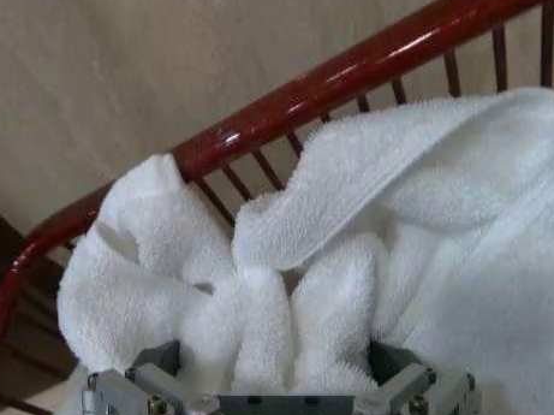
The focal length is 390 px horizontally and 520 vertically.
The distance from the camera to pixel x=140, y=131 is 29 centimetres.
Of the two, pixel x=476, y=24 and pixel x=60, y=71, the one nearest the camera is pixel x=476, y=24.
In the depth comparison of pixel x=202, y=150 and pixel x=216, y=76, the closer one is pixel x=202, y=150.
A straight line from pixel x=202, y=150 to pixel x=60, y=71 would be 13 centimetres long.
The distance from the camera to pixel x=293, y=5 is 25 centimetres.
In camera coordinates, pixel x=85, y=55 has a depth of 25 centimetres.
